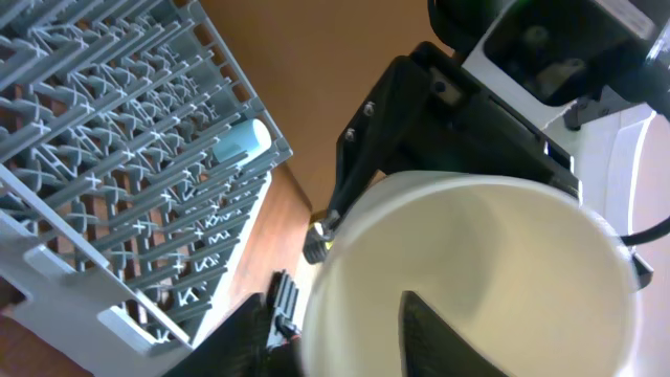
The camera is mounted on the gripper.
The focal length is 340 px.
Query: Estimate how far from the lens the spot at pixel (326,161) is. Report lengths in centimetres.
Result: 94.7
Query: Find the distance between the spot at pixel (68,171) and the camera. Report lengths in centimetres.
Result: 34.3
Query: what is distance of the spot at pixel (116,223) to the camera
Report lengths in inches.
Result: 14.5
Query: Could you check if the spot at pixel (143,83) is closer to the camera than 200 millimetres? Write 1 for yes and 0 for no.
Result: 0
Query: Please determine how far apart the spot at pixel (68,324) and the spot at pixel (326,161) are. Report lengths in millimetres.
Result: 722
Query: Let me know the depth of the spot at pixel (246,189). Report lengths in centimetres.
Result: 58.8
